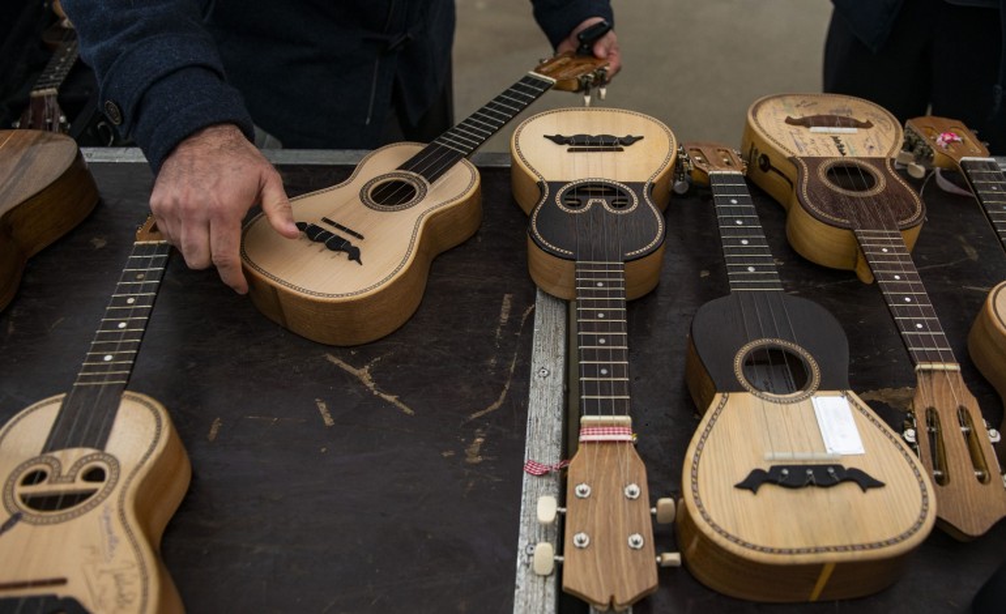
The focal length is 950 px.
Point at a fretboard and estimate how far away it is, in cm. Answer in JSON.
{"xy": [111, 352], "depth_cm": 75.1}
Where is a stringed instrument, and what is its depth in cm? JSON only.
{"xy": [597, 269], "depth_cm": 80.3}
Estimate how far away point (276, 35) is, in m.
0.99
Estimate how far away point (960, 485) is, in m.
0.67
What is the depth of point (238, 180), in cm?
77.9
